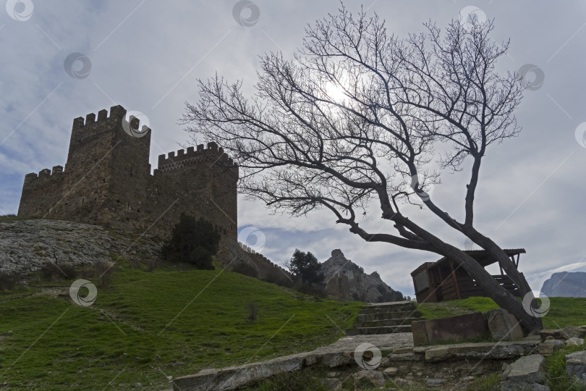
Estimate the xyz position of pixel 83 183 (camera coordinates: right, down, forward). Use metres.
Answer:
(-12.58, -0.72, 23.58)

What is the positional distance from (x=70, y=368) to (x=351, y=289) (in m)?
33.3

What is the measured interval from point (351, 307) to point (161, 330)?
23.1ft

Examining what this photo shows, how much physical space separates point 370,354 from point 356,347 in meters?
0.37

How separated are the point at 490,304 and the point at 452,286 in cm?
543

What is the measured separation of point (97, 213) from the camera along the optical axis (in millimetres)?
21953

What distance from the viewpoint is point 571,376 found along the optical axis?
145 inches

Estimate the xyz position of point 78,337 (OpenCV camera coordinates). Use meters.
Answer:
(-4.91, 3.25, 8.98)

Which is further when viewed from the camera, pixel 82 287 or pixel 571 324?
pixel 82 287

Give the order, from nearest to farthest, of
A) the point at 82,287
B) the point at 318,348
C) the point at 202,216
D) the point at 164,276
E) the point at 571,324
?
the point at 318,348 → the point at 571,324 → the point at 82,287 → the point at 164,276 → the point at 202,216

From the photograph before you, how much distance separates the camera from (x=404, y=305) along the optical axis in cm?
1253

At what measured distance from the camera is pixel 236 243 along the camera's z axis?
36.3 m

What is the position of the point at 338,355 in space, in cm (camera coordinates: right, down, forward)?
(64, 228, 558)

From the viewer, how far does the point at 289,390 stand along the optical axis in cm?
475

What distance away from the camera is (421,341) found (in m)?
6.08

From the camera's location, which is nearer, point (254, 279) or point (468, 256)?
point (468, 256)

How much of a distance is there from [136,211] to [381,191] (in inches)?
760

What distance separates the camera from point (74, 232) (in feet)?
63.4

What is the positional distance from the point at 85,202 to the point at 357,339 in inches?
776

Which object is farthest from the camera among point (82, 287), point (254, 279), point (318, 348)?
point (254, 279)

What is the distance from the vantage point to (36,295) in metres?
12.0

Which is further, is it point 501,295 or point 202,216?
point 202,216

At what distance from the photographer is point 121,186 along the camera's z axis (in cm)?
2333
